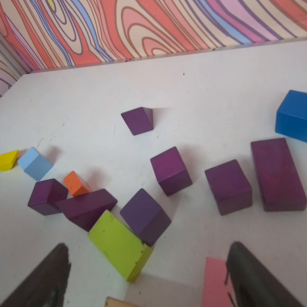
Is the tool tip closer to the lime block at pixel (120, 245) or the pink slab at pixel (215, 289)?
the pink slab
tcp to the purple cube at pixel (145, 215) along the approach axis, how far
2.9 in
